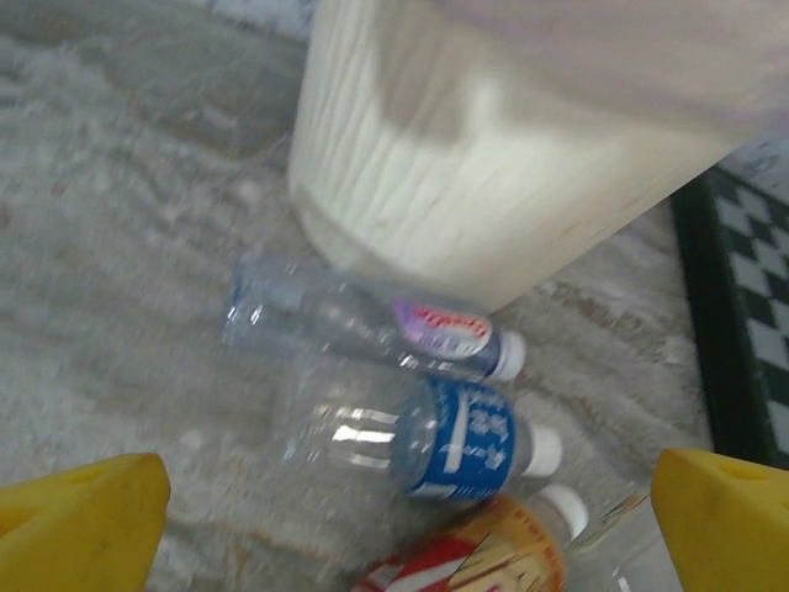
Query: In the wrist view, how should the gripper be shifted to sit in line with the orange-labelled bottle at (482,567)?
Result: right by 0.035 m, down by 0.134 m
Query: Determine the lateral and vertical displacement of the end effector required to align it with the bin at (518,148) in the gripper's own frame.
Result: right by 0.045 m, up by 0.041 m
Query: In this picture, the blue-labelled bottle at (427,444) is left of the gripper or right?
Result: right
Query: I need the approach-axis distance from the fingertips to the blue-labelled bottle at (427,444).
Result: 0.113 m
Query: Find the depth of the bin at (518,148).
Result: 0.196 m
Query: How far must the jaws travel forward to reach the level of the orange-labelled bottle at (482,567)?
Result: 0.076 m
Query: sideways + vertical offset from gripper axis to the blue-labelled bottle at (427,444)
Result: right by 0.010 m, down by 0.095 m
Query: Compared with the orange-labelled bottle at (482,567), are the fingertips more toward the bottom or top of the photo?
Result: top
